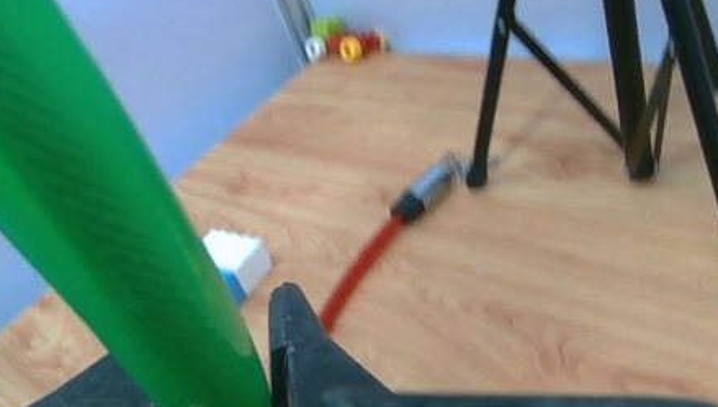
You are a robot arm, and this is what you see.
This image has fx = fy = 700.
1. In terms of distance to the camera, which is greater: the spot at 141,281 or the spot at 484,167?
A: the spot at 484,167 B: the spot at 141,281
A
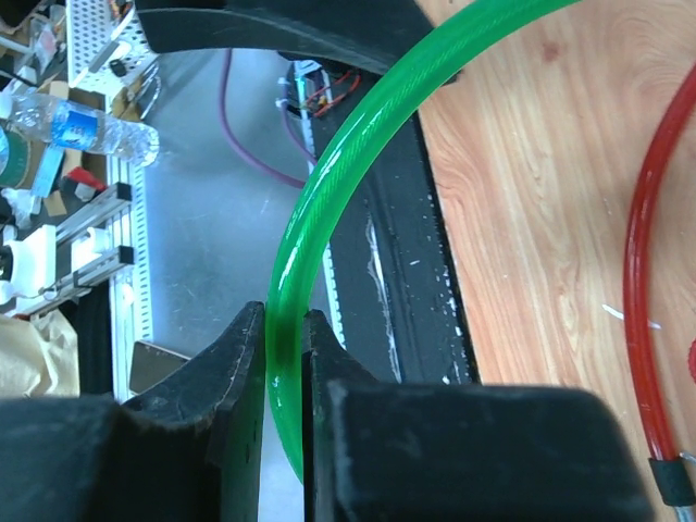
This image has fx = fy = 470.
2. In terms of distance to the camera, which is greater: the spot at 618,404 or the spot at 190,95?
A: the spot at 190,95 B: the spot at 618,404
A
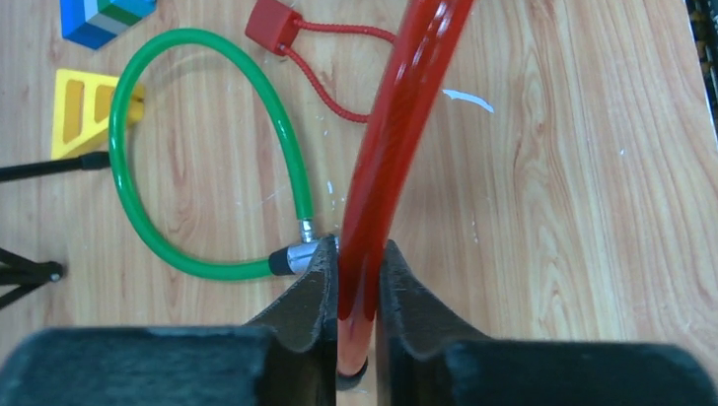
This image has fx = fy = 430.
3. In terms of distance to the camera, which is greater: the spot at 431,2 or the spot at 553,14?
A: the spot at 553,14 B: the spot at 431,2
A
